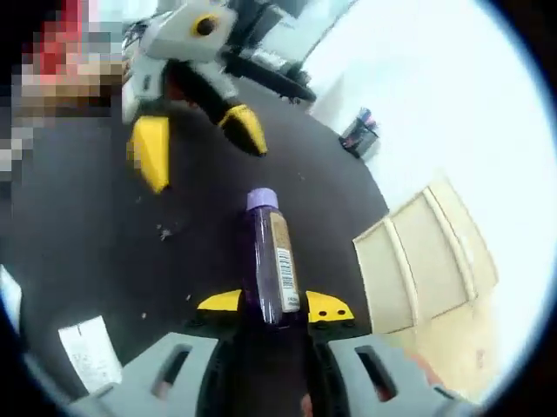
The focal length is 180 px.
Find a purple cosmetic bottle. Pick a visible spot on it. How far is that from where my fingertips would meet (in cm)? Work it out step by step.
Where the fingertips would meet: at (292, 283), depth ≈ 12.8 cm
Purple cosmetic bottle: at (270, 277), depth ≈ 10.5 cm
Forward = object depth - fingertip depth = 10.5 - 12.8 = -2.3 cm
Right of the fingertips ≈ -1.5 cm
Down from the fingertips ≈ -1.4 cm
Distance = √(forward² + right² + down²) = √((-2.3)² + (-1.5)² + (-1.4)²) = 3.1 cm
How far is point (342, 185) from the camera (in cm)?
31.9
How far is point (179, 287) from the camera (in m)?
0.099
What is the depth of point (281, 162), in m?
0.254
